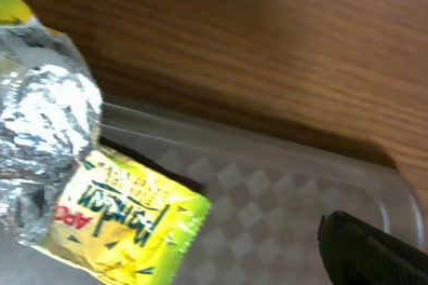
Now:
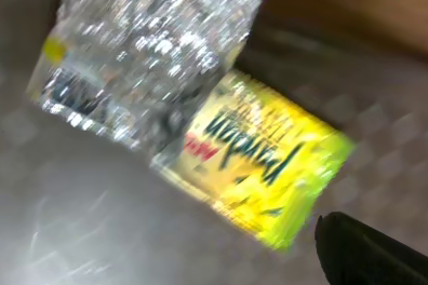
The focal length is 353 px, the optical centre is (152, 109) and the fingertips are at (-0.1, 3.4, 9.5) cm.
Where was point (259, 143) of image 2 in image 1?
[130, 208]
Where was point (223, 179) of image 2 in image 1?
[96, 246]
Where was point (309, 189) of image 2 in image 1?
[176, 247]
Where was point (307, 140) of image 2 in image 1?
[172, 202]
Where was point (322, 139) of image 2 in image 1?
[185, 200]
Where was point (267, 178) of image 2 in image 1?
[139, 240]
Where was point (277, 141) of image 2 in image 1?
[145, 206]
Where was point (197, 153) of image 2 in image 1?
[71, 224]
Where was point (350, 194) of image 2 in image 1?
[218, 244]
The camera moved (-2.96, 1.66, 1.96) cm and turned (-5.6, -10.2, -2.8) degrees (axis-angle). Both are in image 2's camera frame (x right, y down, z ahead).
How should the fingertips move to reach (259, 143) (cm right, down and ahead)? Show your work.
Match in image 1: (130, 208)
Lens distortion: small
With the camera's turn undone = (130, 208) rotated by (5.6, 10.2, 2.8) degrees = (189, 172)
Parallax in x = 189 − 259 = -70 px
Pixels from centre = 189 − 152 = 37 px
Depth = (focal length × move right − pixels from centre × move ahead) ÷ parallax = (353 × (-2.96) − 37 × 1.96) ÷ (-70) = (-1044.88 − 72.52) ÷ (-70) = -1117.4 ÷ (-70) = 16.0 cm
Right of the camera = (x − centre x) × depth ÷ focal length = (259 − 152) × 16.0 ÷ 353 = 4.8 cm
Down from the camera = (y − centre y) × depth ÷ focal length = (143 − 109) × 16.0 ÷ 353 = 1.5 cm
Offset = (right, down, depth) − fingertips = (4.8, 1.5, 16.0) − (-0.1, 3.4, 9.5) = (4.9, -1.9, 6.5) cm
Is that point where the fingertips would close? no
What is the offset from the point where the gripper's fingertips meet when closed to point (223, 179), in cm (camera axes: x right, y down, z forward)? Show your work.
Match in image 1: (96, 246)
Lens distortion: small
With the camera's turn undone = (96, 246) rotated by (5.6, 10.2, 2.8) degrees = (155, 205)
Parallax in x = 155 − 223 = -68 px
Pixels from centre = 155 − 152 = 3 px
Depth = (focal length × move right − pixels from centre × move ahead) ÷ parallax = (353 × (-2.96) − 3 × 1.96) ÷ (-68) = (-1044.88 − 5.88) ÷ (-68) = -1050.76 ÷ (-68) = 15.5 cm
Right of the camera = (x − centre x) × depth ÷ focal length = (223 − 152) × 15.5 ÷ 353 = 3.1 cm
Down from the camera = (y − centre y) × depth ÷ focal length = (179 − 109) × 15.5 ÷ 353 = 3.1 cm
Offset = (right, down, depth) − fingertips = (3.1, 3.1, 15.5) − (-0.1, 3.4, 9.5) = (3.2, -0.3, 6.0) cm
Is that point where the fingertips would close? no
